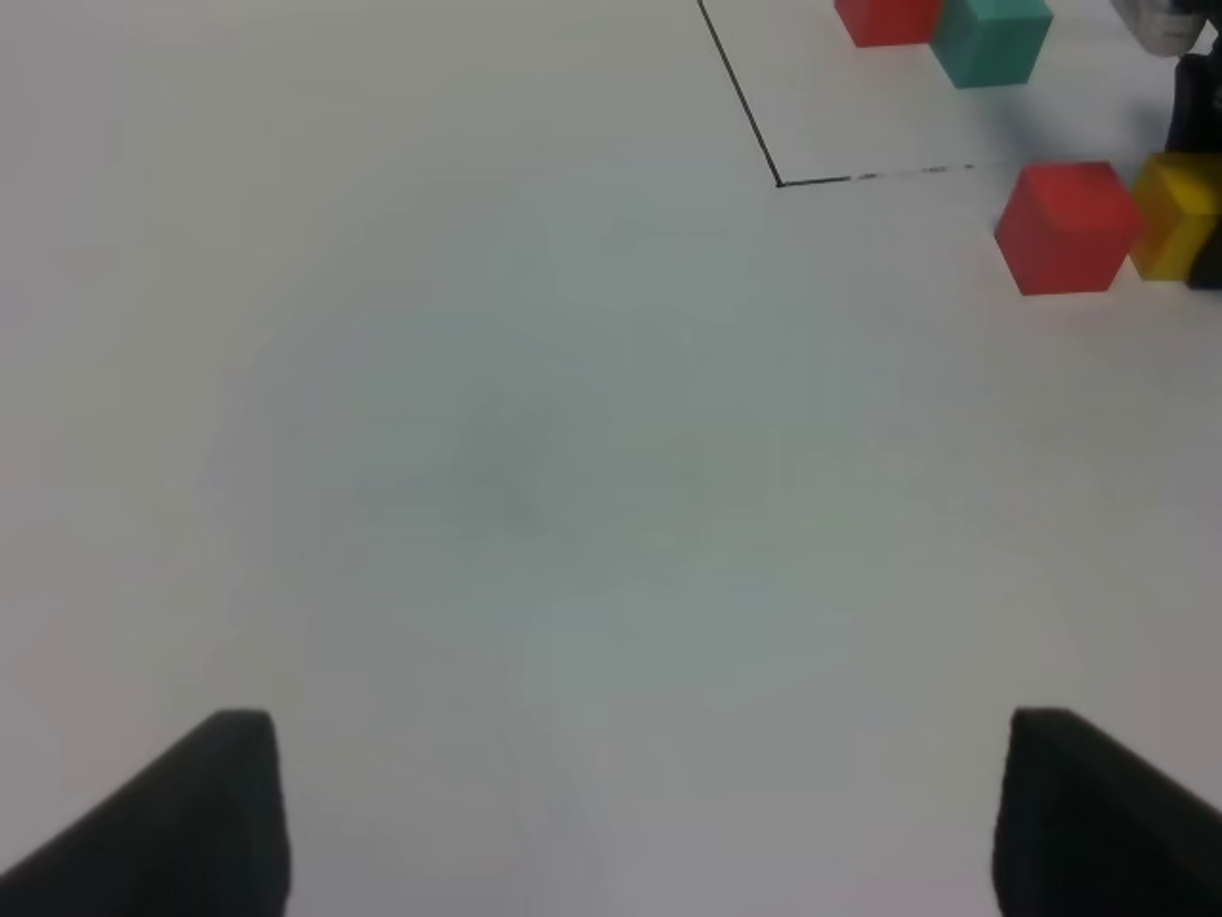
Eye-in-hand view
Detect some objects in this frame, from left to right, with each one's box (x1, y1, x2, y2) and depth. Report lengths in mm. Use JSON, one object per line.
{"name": "green cube", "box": [932, 0, 1052, 88], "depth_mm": 566}
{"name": "red cube", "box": [997, 162, 1142, 296], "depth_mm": 475}

